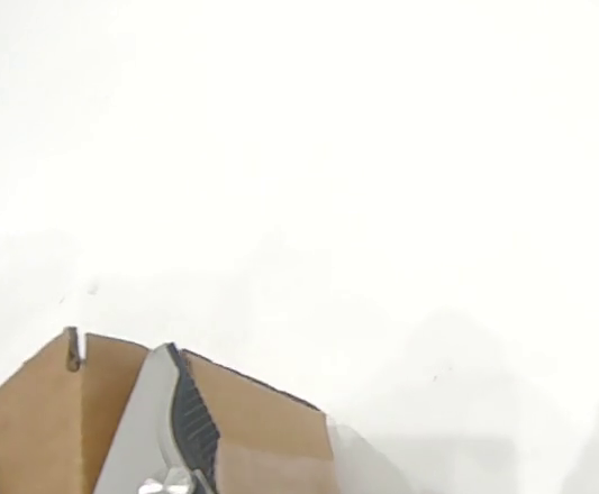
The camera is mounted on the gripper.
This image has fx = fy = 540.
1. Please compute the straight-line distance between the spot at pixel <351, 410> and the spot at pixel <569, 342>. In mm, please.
I'd say 93 mm.
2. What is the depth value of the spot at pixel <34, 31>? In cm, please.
The spot at pixel <34, 31> sits about 41.4 cm away.
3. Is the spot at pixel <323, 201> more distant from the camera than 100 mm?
yes
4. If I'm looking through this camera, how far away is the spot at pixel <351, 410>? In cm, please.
I'd say 21.3 cm.
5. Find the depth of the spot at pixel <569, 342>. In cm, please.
The camera is 19.9 cm from the spot at pixel <569, 342>.
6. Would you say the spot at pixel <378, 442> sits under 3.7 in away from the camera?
no
